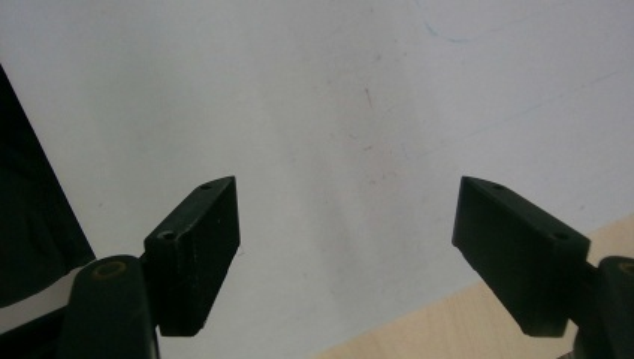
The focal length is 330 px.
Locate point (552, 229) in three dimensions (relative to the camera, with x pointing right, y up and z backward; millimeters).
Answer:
(52, -11, -72)

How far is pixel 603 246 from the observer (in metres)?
0.297

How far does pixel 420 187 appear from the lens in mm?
269

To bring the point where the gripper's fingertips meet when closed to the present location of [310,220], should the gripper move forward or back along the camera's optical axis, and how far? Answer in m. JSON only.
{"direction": "forward", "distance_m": 0.148}

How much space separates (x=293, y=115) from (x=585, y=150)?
0.257 meters

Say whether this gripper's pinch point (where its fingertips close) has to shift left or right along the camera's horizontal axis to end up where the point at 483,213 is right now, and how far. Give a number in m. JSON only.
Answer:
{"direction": "right", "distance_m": 0.038}

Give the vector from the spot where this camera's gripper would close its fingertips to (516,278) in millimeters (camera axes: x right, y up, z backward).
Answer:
(40, -18, 34)

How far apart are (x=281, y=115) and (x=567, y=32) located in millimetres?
250

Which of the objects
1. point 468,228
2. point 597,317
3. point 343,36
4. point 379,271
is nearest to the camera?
point 597,317

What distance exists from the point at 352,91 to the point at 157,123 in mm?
149

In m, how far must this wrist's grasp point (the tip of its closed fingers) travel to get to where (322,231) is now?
0.154

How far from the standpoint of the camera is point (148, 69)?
23.6 centimetres

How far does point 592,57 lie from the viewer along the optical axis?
276 mm

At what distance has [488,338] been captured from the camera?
290mm

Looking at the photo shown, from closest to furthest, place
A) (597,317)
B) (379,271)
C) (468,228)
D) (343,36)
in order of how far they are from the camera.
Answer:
(597,317) < (468,228) < (343,36) < (379,271)

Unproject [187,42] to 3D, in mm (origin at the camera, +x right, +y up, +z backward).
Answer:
(-94, 100, -237)

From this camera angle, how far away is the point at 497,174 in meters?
0.276

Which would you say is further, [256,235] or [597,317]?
[256,235]

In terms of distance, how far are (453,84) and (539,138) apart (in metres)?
0.091

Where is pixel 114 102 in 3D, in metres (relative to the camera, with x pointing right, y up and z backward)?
(-0.147, 0.056, -0.235)

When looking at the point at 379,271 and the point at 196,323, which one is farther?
the point at 379,271

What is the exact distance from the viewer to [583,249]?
67 millimetres

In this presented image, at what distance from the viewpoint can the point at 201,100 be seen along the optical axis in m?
0.242

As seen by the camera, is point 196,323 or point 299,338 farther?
point 299,338

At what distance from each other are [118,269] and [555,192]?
333mm

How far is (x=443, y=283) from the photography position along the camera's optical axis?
279mm

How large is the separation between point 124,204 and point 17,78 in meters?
0.112
